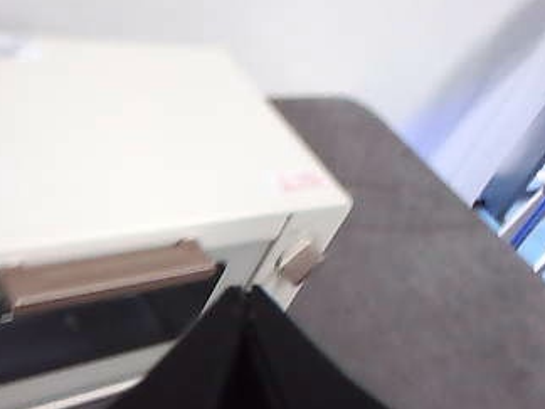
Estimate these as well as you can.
Prompt: Farther one, the spot at (x=84, y=260) or the spot at (x=419, y=113)?
Response: spot at (x=419, y=113)

Prompt: how far between the spot at (x=162, y=24) and the spot at (x=456, y=101)
In cm, please. Digits only.
Response: 67.6

Prompt: Looking from the camera, how much further away is the spot at (x=162, y=24) than the spot at (x=42, y=217)? In cm, please. Digits only.
Response: 43.2

Prompt: What depth would a depth sensor at the camera report for the spot at (x=517, y=78)? In cm, please. Digits only.
Response: 140.9

Prompt: The spot at (x=61, y=394) — depth? In cm, please. Digits only.
Response: 55.1

Prompt: What is the distance between the spot at (x=84, y=260) and the spot at (x=61, y=394), measured point to point? In cm, please. Digits only.
Response: 16.6

Prompt: How far is the spot at (x=42, y=217) located from the spot at (x=419, y=113)? In cm, please. Digits only.
Response: 99.6

